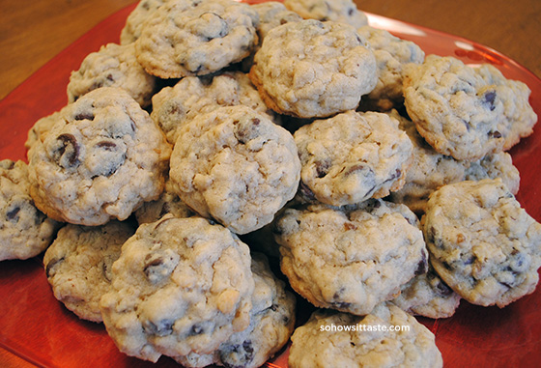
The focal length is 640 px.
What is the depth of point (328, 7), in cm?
32.0
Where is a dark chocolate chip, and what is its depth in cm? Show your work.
Position in the image: (67, 151)
Opposite edges: (67, 133), (67, 167)
Size in the image = 167 - 133 = 34 px
Actual size ≈ 1.3 cm
Depth = focal length * actual size / size in the image = 640 * 1.3 / 34 = 24.5 cm
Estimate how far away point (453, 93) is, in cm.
27.2
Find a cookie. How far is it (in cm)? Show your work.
Position in the image: (178, 290)
Opposite edges: (110, 334), (245, 245)
Size in the image = sqrt((245 - 110)^2 + (334 - 245)^2) = 162 px
Actual size ≈ 5.8 cm
Depth = focal length * actual size / size in the image = 640 * 5.8 / 162 = 22.9 cm
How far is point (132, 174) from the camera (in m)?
0.255
